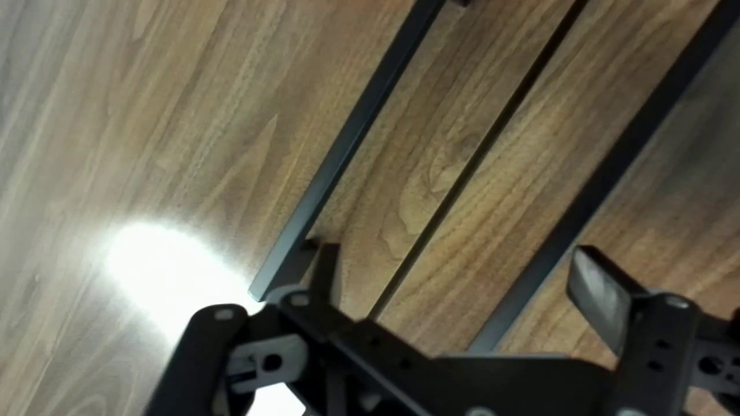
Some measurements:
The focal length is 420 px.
Tell me the distance between the camera and the spot at pixel [602, 53]. A rough figure will do. Write numbers in words.
one hundred ninety-three millimetres
What distance separates the spot at pixel [579, 266] from the camera? A rough figure will do. Write numbers in words.
one hundred fifty-one millimetres
Give the range difference of the spot at pixel [199, 75] relative to the spot at pixel [604, 85]. A rough figure will do. Write numbers in words.
eighty-eight millimetres
Could you estimate how far the spot at pixel [50, 383] is from the camera? A rough figure will do. Write numbers in words.
three hundred thirty-five millimetres
Depth reading at the spot at pixel [605, 244]? A rough figure will do. Write numbers in words.
one hundred ninety millimetres
Find the depth of the spot at pixel [552, 247]. A rough figure will do. Write numbers in words.
one hundred sixty-eight millimetres
